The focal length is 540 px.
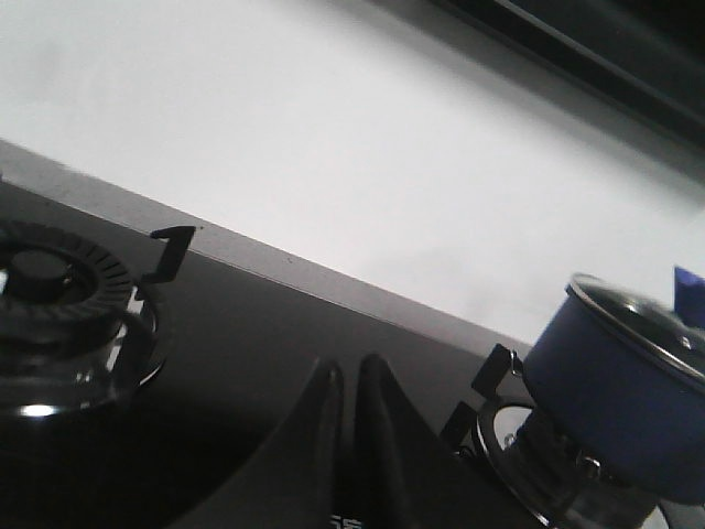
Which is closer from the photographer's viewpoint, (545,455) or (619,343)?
(619,343)

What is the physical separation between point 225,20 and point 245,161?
136 millimetres

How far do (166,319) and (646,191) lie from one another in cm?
56.3

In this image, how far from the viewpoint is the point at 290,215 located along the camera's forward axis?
604 millimetres

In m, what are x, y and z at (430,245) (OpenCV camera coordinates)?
(0.092, 0.003, 0.646)

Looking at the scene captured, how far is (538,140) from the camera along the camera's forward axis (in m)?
0.611

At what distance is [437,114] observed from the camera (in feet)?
1.912

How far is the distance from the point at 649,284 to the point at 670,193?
0.124 m

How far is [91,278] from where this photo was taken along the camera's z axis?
1.134ft

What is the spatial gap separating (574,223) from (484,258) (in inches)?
4.53

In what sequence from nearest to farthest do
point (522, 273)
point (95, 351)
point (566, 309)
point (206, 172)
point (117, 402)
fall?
point (117, 402) < point (95, 351) < point (566, 309) < point (206, 172) < point (522, 273)

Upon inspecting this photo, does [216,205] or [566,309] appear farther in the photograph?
[216,205]

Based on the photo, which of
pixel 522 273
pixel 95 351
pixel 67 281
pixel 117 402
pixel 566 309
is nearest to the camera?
pixel 117 402

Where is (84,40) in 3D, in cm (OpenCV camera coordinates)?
(-24.9, -18.8, 50.9)

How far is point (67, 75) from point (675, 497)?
0.603 metres

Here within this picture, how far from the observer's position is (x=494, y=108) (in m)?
0.589

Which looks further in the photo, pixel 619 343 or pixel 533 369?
pixel 533 369

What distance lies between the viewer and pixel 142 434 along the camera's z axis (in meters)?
0.293

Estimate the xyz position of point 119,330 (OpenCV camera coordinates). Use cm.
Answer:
(-14.2, 5.3, 33.2)

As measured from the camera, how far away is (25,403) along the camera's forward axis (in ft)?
0.865

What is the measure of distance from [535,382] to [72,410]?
30.9 cm

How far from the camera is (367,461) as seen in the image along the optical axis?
85mm

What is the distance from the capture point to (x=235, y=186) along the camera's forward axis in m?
0.582
